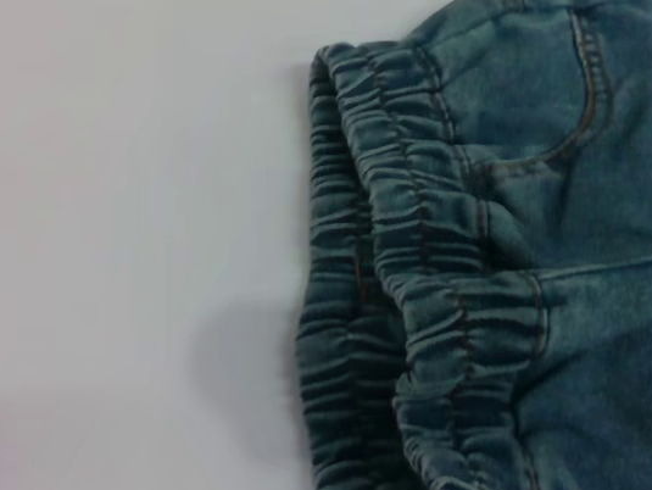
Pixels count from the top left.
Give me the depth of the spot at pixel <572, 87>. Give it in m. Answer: about 0.317 m
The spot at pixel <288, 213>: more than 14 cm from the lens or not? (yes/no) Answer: yes
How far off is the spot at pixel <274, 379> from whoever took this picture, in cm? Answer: about 24.8 cm
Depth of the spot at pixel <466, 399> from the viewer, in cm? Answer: about 23.9 cm
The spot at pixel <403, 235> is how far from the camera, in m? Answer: about 0.261 m
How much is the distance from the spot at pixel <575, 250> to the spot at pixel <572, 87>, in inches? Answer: about 3.2 in
